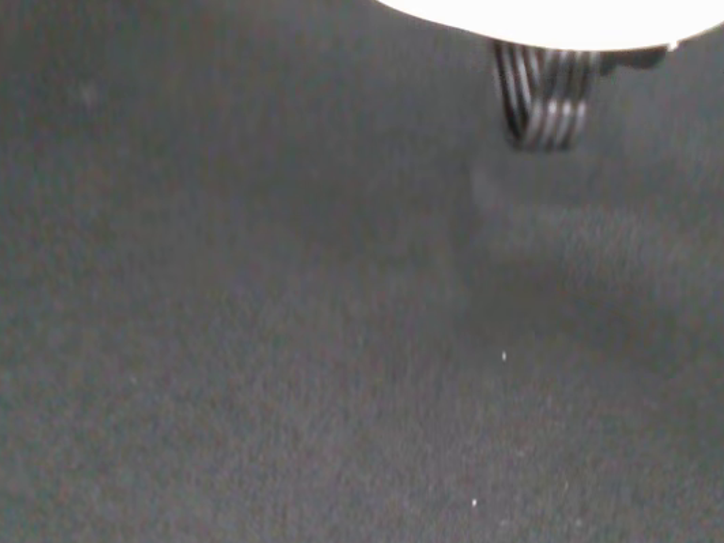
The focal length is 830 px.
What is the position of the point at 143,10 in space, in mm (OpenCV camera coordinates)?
(-59, -71, 228)

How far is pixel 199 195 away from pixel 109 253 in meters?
0.03

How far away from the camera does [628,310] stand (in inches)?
8.86

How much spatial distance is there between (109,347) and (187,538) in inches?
2.25

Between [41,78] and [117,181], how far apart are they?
1.36 inches

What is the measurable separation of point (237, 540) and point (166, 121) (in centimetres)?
11.7

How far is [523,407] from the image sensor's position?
0.747 feet

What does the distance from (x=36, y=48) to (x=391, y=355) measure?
0.420 ft

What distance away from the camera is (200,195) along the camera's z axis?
0.755ft

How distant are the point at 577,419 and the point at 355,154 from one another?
0.311 ft

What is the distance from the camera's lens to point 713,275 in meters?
0.22

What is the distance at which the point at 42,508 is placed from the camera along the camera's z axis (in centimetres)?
23.5

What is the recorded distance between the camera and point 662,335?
22.5cm

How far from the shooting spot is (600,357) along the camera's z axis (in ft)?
0.74

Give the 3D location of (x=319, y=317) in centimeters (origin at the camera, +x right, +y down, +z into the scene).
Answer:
(-1.2, 1.3, 23.0)

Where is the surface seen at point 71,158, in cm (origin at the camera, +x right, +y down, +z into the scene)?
(-7.9, -3.1, 23.1)

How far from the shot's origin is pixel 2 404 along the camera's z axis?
23.5cm

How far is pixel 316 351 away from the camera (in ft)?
0.76
